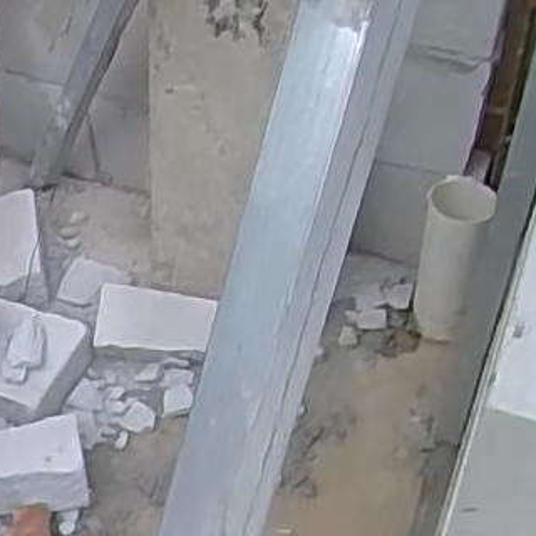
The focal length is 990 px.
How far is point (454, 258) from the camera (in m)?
1.238
